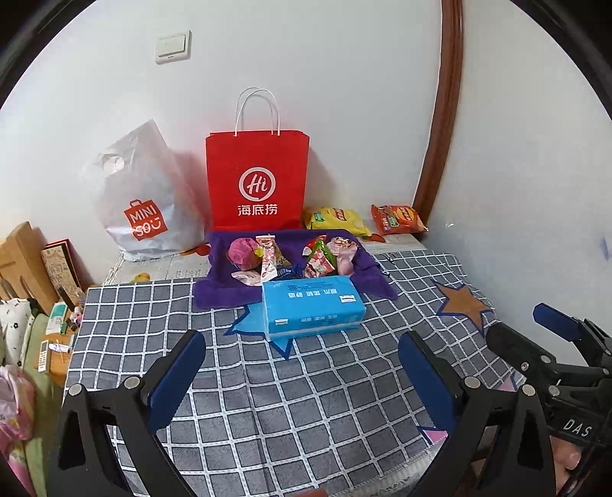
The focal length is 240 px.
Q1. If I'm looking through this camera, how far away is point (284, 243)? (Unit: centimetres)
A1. 57.9 centimetres.

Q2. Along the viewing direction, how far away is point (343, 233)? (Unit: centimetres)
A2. 60.7 centimetres.

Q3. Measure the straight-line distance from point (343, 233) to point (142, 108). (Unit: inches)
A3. 24.9 inches.

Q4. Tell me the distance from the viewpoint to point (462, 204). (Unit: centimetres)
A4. 60.0 centimetres.

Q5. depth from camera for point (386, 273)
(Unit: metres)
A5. 0.519 metres.

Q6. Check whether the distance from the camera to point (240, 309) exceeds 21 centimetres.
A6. Yes.

